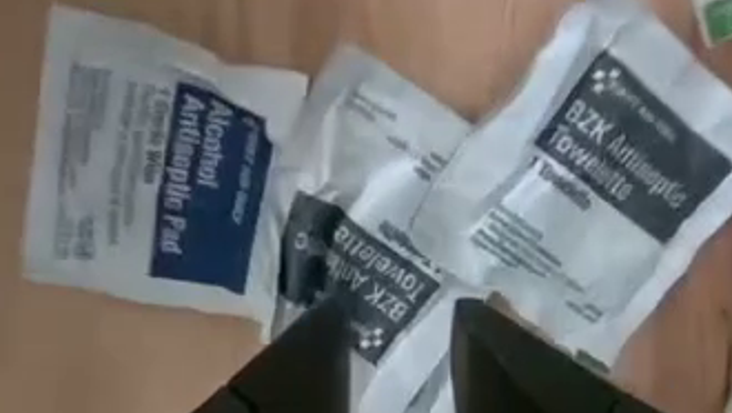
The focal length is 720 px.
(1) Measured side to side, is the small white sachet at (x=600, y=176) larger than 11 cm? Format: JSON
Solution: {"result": false}
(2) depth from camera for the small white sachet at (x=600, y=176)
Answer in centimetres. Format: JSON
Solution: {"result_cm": 13.1}
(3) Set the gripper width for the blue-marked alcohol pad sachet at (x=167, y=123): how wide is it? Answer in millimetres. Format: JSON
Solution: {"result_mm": 41}
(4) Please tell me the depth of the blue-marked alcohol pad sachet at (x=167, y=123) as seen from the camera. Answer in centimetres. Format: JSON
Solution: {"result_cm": 12.6}
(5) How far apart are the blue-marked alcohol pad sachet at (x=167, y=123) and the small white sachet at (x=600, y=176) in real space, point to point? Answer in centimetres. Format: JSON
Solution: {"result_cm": 7.8}
